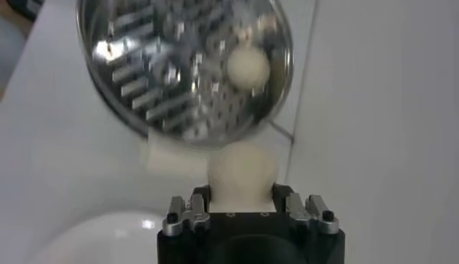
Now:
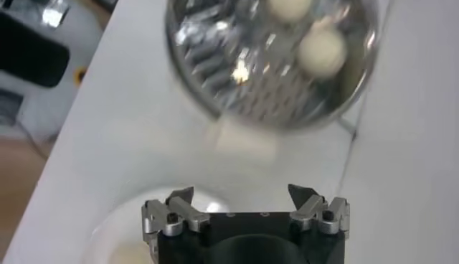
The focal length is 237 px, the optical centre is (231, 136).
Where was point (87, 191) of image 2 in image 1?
[8, 230]
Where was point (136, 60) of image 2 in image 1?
[63, 82]
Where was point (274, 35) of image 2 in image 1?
[200, 54]
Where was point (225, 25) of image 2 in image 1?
[150, 47]
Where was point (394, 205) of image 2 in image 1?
[328, 202]
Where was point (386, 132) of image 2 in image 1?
[317, 135]
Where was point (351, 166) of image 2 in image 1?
[291, 169]
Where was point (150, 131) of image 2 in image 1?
[85, 155]
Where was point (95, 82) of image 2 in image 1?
[13, 107]
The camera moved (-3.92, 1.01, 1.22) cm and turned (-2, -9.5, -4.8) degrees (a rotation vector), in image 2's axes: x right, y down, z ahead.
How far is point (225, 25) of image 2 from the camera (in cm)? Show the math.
In image 1: (150, 47)
Lens distortion: small
With the camera's turn undone = (150, 47) rotated by (2, 9.5, 4.8) degrees = (199, 36)
Shift in x = 199 - 225 = -26 px
Pixels from centre = 199 - 231 = -32 px
Depth = (focal length * move right - pixels from centre * move ahead) / shift = (237 * (-3.92) - (-32) * 1.22) / (-26) = (-929.04 - (-39.04)) / (-26) = -890 / (-26) = 34.2 cm
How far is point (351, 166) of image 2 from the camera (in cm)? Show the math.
In image 1: (291, 169)
Lens distortion: small
With the camera's turn undone = (291, 169) rotated by (2, 9.5, 4.8) degrees = (332, 169)
Shift in x = 332 - 351 = -19 px
Pixels from centre = 332 - 231 = 101 px
Depth = (focal length * move right - pixels from centre * move ahead) / shift = (237 * (-3.92) - 101 * 1.22) / (-19) = (-929.04 - 123.22) / (-19) = -1052.26 / (-19) = 55.4 cm
